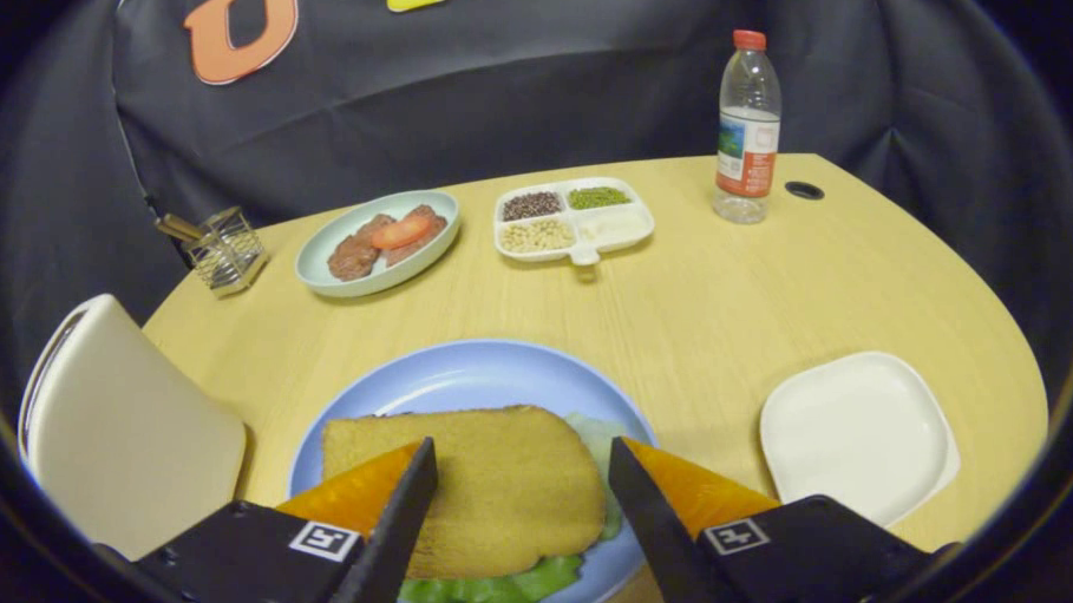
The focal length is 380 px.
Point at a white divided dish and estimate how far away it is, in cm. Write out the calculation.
Pixel: (602, 229)
Edge pixels: (494, 234), (649, 213)
Apparent span = √((649 − 494)² + (234 − 213)²) = 156 px
Real span ≈ 16.6 cm
Distance from the camera = focal length × real span / apparent span = 380 × 16.6 / 156 = 40.4 cm
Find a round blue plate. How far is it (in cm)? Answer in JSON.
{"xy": [466, 374], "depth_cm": 23.7}
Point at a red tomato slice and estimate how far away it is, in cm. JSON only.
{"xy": [404, 229], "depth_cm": 42.0}
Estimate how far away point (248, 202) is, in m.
0.640
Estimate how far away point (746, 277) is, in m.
0.295
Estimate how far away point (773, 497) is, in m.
0.139
